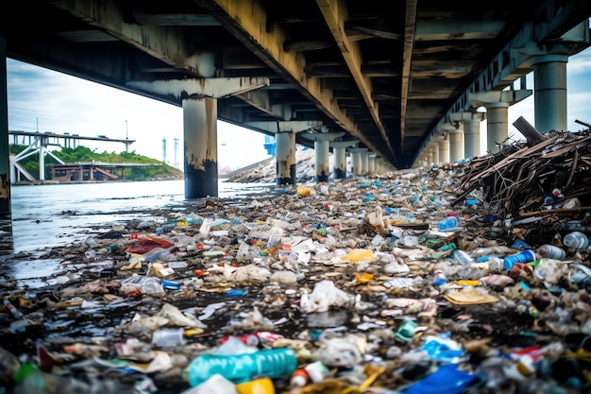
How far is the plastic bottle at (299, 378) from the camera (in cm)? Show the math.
Endpoints: (299, 368), (299, 387)
Real size ≈ 6.9 cm
Apparent size = 387 - 368 = 19 px
Focal length ≈ 450 px
Distance = focal length × real size / apparent size = 450 × 6.9 / 19 = 163.4 cm
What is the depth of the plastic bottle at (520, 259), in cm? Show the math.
Endpoints: (502, 266), (536, 254)
Real size ≈ 24.5 cm
Apparent size = √((536 - 502)² + (266 - 254)²) = 36 px
Distance = focal length × real size / apparent size = 450 × 24.5 / 36 = 306.2 cm
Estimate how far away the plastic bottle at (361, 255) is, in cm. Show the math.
Endpoints: (346, 256), (373, 254)
Real size ≈ 22.6 cm
Apparent size = √((373 - 346)² + (256 - 254)²) = 27 px
Distance = focal length × real size / apparent size = 450 × 22.6 / 27 = 376.7 cm
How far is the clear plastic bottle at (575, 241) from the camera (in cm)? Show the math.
Endpoints: (563, 243), (590, 243)
Real size ≈ 20.5 cm
Apparent size = 590 - 563 = 27 px
Distance = focal length × real size / apparent size = 450 × 20.5 / 27 = 341.7 cm
